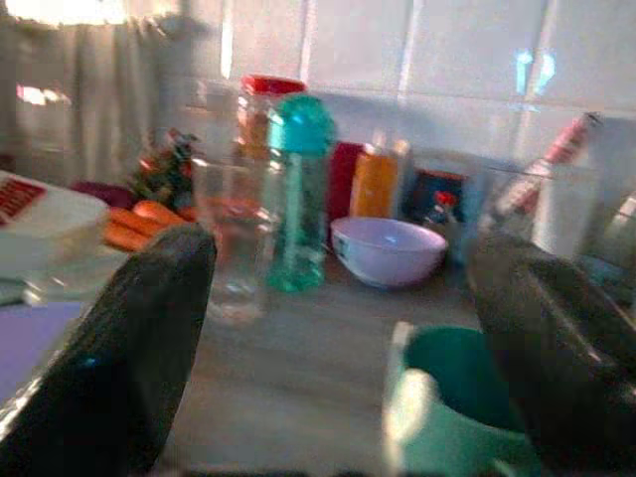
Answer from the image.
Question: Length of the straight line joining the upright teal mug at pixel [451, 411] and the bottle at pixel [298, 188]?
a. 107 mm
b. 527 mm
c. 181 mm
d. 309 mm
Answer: d

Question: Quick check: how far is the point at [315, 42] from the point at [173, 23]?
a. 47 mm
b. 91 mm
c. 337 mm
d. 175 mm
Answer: c

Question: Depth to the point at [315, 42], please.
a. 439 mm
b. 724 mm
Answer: b

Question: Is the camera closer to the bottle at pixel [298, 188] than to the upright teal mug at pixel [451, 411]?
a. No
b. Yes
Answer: a

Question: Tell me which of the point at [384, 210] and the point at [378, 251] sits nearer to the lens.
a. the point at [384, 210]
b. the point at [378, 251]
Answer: b

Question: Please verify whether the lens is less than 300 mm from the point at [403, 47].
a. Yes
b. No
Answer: b

